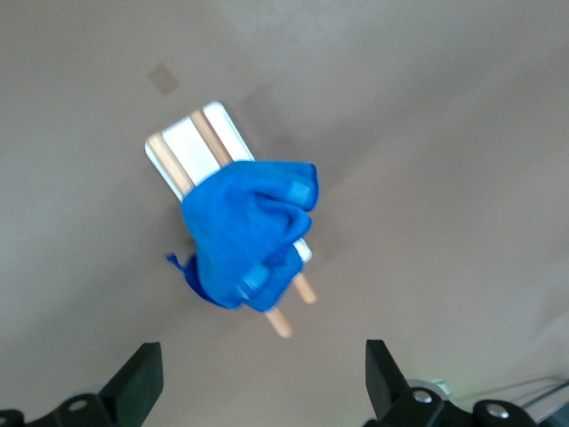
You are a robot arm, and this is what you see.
The rack seen at (x=188, y=142) and the towel seen at (x=248, y=236): which is further from the camera?
a) the towel
b) the rack
b
Can you tell me which is farther away, the point at (x=445, y=132) or the point at (x=530, y=344)?
a) the point at (x=445, y=132)
b) the point at (x=530, y=344)
b
Camera-to-point at (x=146, y=168) range?
a) 41.8 centimetres
b) 154.3 centimetres
c) 80.3 centimetres
a
What is the true 3D distance from the towel seen at (x=248, y=236) to the rack seen at (x=188, y=142)?
a) 31.5 centimetres
b) 10.2 centimetres
c) 17.9 centimetres
d) 5.8 centimetres
c
